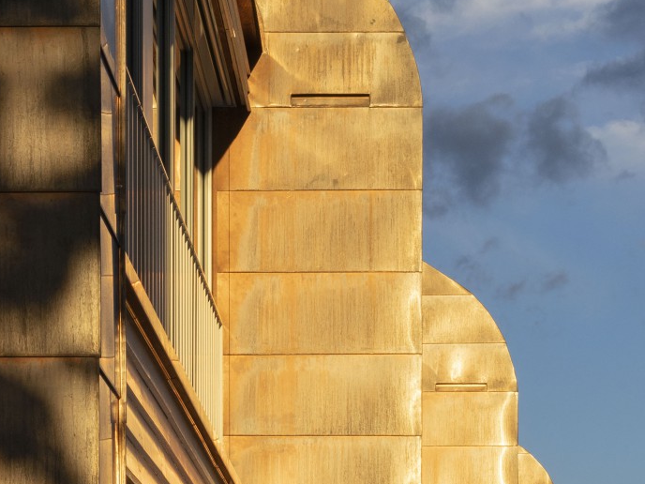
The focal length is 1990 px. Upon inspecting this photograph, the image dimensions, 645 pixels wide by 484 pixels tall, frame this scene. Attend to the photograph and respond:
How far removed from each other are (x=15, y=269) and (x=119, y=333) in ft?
1.77

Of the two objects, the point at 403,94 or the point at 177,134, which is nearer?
the point at 177,134

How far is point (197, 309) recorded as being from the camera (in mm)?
14802

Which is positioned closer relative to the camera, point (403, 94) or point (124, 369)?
point (124, 369)

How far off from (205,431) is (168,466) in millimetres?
1548

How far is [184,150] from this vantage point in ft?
49.1

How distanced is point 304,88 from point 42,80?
9954 mm

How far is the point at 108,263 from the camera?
283 inches

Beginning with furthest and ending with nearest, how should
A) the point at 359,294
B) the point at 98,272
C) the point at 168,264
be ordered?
the point at 359,294, the point at 168,264, the point at 98,272

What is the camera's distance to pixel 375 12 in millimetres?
17305

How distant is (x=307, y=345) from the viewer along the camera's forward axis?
1674 cm

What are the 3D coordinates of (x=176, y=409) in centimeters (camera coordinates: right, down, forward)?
(-87, 100, 1180)

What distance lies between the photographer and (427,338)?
27426 millimetres

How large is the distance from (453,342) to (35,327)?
67.8ft

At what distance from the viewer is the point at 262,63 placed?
17.1 m

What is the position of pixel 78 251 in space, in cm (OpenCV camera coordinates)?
(-87, 3, 703)

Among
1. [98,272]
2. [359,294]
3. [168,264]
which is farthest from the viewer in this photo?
[359,294]

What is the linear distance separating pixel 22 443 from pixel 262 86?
10280 millimetres

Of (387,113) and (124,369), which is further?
(387,113)

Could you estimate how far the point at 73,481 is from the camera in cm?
692

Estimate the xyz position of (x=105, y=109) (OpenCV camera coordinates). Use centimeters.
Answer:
(-79, -48, 727)

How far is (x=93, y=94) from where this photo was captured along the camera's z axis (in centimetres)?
713

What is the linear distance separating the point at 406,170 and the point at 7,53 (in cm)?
998
